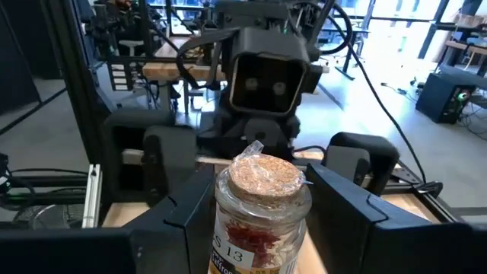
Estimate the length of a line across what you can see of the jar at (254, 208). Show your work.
Actual span: about 3.1 cm
Edge pixels: (217, 206), (306, 212)
Span in the image = sqrt((306 - 217)^2 + (212 - 206)^2) = 89 px
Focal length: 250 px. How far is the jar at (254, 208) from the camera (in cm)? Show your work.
Depth = focal length * actual span / span in the image = 250 * 3.1 / 89 = 8.7 cm
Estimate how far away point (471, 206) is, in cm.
177.7
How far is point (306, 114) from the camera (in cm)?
303.5
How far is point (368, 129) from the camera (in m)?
2.794
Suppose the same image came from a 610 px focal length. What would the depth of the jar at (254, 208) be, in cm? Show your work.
Depth = focal length * actual span / span in the image = 610 * 3.1 / 89 = 21.2 cm
